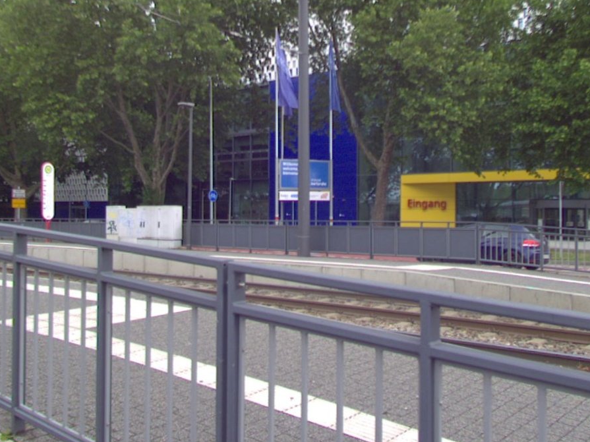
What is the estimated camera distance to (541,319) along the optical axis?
1006cm

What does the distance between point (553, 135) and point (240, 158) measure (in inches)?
1966

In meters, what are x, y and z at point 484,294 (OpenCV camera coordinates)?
(3.25, 1.23, 11.52)

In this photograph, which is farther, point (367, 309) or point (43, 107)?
point (43, 107)

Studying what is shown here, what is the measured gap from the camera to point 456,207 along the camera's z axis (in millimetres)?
56187

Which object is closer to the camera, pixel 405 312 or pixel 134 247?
pixel 405 312

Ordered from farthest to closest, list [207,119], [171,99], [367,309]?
1. [171,99]
2. [207,119]
3. [367,309]

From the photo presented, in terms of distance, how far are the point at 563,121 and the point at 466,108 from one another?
5006 millimetres

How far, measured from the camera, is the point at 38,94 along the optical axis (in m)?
36.3

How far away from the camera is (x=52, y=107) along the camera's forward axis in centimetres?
3681

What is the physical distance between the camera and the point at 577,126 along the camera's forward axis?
29.3 meters

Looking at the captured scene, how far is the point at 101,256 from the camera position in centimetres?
1887

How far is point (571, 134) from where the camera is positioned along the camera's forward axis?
2994 cm

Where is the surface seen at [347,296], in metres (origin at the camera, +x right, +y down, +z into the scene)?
(0.96, 1.35, 12.32)

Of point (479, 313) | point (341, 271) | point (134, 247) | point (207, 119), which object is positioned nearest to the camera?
point (479, 313)

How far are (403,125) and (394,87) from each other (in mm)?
2033

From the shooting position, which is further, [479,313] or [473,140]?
[473,140]

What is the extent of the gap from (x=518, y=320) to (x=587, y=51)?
80.0 feet

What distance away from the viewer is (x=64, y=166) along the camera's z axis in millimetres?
54439

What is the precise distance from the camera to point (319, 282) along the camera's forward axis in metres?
13.8

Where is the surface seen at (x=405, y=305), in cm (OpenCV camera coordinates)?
(192, 142, 1158)

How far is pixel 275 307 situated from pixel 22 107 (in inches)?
1379

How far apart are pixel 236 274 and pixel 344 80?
27.0 meters
